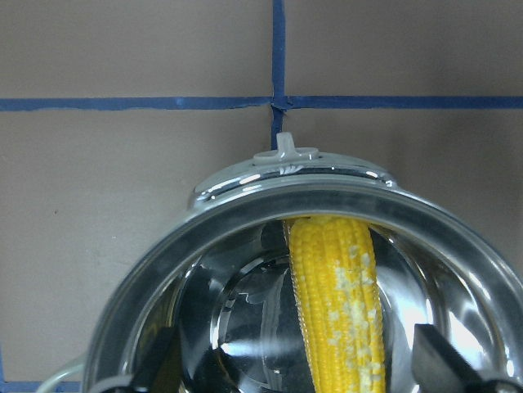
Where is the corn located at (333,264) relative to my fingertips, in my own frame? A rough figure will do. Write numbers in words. Right by three centimetres / up by one centimetre / forward by six centimetres
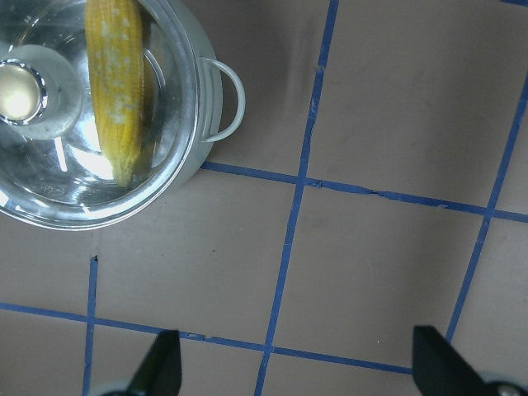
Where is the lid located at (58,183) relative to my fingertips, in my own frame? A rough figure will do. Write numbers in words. Left by twenty-one centimetres / up by five centimetres / forward by twenty-two centimetres
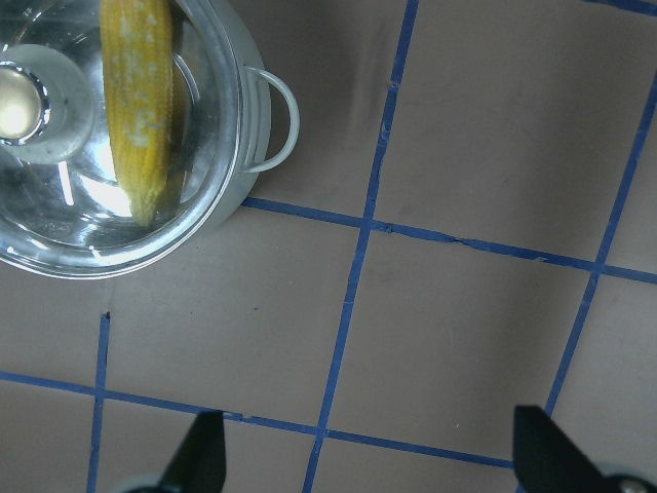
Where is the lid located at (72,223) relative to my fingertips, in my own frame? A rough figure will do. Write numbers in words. Left by twenty-one centimetres / up by five centimetres / forward by twenty-one centimetres
